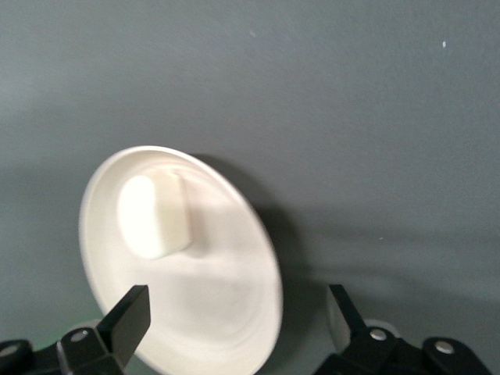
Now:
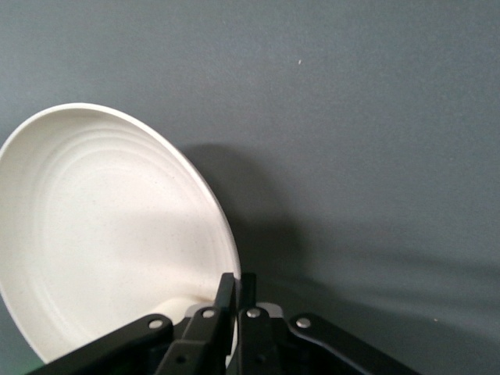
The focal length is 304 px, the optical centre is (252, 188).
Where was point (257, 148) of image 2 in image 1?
[224, 116]
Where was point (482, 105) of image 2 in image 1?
[397, 61]
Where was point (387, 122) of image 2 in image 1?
[328, 82]
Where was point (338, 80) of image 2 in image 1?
[285, 50]
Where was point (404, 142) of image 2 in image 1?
[342, 97]
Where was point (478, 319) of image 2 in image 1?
[409, 234]
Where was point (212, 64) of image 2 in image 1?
[176, 45]
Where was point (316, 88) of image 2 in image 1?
[268, 59]
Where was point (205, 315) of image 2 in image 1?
on the gripper
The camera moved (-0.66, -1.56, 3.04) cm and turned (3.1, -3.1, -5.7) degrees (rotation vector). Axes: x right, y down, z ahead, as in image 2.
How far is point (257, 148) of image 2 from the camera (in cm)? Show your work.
In image 1: (224, 116)
Lens distortion: small
Corrected for the turn = (224, 116) rotated by (-3.1, 3.1, 5.7) degrees = (247, 132)
Parallax in y = 132 − 148 = -16 px
Pixels from centre = 132 − 188 = -56 px
Depth = (focal length × move down − pixels from centre × move ahead) / parallax = (304 × (-1.56) − (-56) × 3.04) / (-16) = (-474.24 − (-170.24)) / (-16) = -304 / (-16) = 19.0 cm
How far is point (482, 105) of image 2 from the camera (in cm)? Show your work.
In image 1: (397, 61)
Lens distortion: small
Corrected for the turn = (397, 61) rotated by (-3.1, 3.1, 5.7) degrees = (426, 92)
Parallax in x = 426 − 482 = -56 px
Pixels from centre = 426 − 252 = 174 px
Depth = (focal length × move right − pixels from centre × move ahead) / parallax = (304 × (-0.66) − 174 × 3.04) / (-56) = (-200.64 − 528.96) / (-56) = -729.6 / (-56) = 13.0 cm
